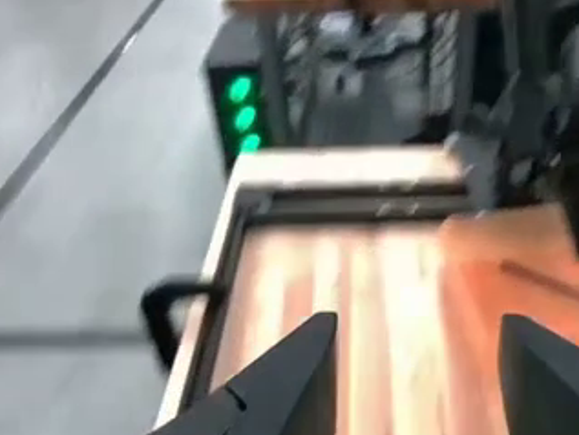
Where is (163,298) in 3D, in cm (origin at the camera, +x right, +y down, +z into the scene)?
(-13.6, 9.1, 67.7)

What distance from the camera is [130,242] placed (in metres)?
2.301

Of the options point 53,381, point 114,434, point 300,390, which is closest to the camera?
point 300,390

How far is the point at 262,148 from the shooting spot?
2.451m

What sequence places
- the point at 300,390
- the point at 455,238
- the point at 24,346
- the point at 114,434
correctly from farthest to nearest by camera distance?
1. the point at 24,346
2. the point at 114,434
3. the point at 455,238
4. the point at 300,390

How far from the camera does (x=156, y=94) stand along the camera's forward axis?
3350mm

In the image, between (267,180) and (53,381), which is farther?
(53,381)

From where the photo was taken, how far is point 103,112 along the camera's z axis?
3.226 metres

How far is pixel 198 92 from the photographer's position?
332.2 cm

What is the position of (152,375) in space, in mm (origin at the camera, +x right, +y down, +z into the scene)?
(-386, 456, 1755)

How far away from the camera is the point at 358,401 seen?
0.571 metres

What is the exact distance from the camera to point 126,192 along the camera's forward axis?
2.582 meters

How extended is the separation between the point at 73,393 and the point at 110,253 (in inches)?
25.05

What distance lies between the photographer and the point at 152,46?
393.6cm

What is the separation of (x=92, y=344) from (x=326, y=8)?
4.004ft

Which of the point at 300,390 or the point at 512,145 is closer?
the point at 300,390

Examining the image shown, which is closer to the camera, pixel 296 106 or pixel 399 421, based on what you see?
pixel 399 421

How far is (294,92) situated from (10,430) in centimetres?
167.9

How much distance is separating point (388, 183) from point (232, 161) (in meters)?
1.763

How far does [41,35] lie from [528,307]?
4.275 m

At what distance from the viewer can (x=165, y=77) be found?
3.522m

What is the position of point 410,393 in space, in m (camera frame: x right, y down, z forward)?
(0.120, 0.175, 0.570)

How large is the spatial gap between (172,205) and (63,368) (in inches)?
32.45
